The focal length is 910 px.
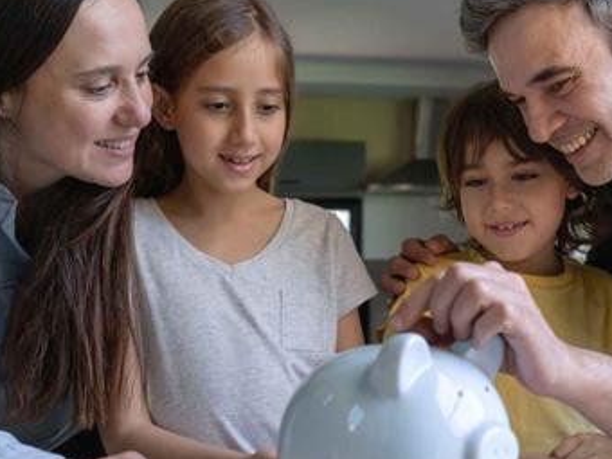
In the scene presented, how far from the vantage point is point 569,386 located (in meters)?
0.69

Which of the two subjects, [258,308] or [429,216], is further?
[429,216]

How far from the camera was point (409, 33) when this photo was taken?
17.7 ft

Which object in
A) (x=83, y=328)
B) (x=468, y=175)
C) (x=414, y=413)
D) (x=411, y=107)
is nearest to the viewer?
(x=414, y=413)

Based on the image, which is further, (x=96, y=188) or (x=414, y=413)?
(x=96, y=188)

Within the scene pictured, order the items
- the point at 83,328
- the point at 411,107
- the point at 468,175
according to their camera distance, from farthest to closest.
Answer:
the point at 411,107 > the point at 468,175 > the point at 83,328

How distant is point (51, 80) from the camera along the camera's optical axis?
1.02 m

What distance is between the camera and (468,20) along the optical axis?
109cm

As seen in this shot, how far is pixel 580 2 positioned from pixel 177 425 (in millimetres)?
684

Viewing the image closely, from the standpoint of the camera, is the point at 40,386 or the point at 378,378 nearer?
the point at 378,378

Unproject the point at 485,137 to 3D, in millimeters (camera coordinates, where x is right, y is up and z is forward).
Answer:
(238, 122, 1188)

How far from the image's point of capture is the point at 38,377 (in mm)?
1038

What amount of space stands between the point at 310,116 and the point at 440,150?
213 inches

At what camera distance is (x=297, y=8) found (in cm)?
493

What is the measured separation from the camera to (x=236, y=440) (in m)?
1.11

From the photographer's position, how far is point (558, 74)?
101 centimetres

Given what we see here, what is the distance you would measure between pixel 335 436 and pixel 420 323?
0.56 ft

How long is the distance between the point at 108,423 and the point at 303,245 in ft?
1.10

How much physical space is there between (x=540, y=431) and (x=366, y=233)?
5515 millimetres

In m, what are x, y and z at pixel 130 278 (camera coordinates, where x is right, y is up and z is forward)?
(-0.21, -0.06, 1.11)

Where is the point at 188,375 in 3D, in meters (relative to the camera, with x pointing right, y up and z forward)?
(-0.14, -0.18, 1.12)

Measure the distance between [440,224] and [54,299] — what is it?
5557 millimetres

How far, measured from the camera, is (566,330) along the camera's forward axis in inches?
45.2
